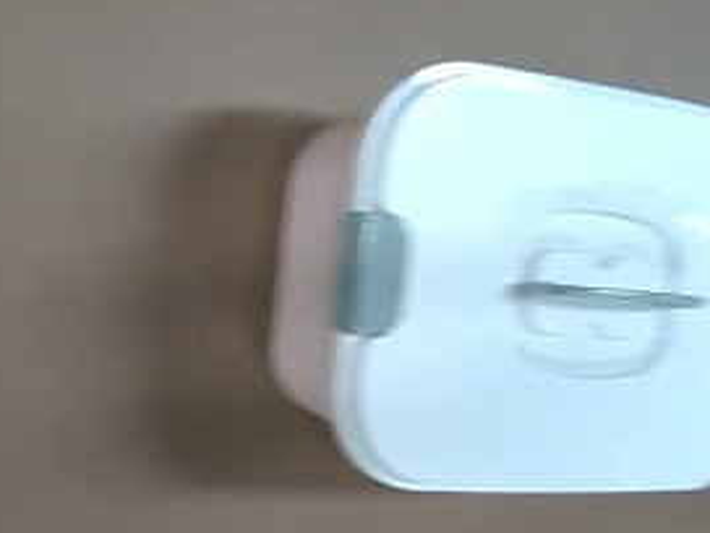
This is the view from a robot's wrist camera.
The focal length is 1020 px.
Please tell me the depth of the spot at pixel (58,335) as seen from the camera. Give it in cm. 62 centimeters
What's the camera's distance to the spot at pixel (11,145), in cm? 60 centimeters
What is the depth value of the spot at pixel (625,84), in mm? 836 millimeters
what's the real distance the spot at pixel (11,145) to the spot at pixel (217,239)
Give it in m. 0.15 meters
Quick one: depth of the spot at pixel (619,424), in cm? 65 centimeters
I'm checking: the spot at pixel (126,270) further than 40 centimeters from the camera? yes
